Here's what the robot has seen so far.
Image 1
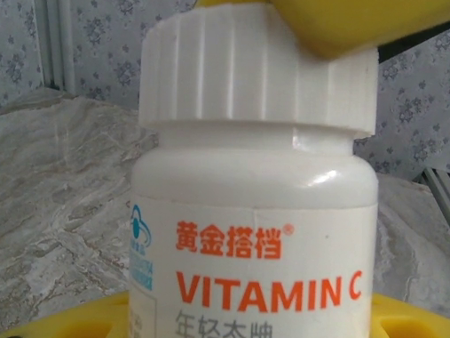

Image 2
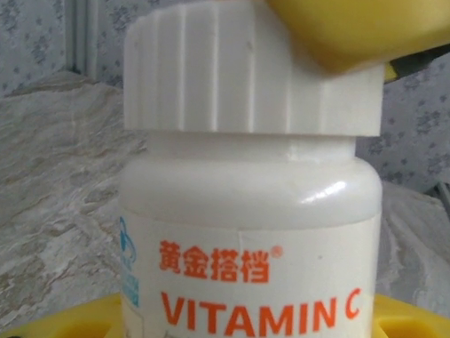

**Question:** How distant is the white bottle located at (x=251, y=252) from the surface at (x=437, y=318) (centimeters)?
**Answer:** 5.0

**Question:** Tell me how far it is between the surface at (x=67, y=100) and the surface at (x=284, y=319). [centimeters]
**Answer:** 58.1

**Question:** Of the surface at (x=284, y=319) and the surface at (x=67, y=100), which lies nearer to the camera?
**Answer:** surface at (x=284, y=319)

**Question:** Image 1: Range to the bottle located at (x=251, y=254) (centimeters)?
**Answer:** 4.9

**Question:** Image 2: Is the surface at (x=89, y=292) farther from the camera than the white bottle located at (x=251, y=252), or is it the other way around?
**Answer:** surface at (x=89, y=292)

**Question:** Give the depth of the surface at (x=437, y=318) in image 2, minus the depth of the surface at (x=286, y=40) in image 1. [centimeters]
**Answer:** 2.2

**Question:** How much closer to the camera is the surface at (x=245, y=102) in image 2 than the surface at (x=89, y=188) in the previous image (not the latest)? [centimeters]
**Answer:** 38.6

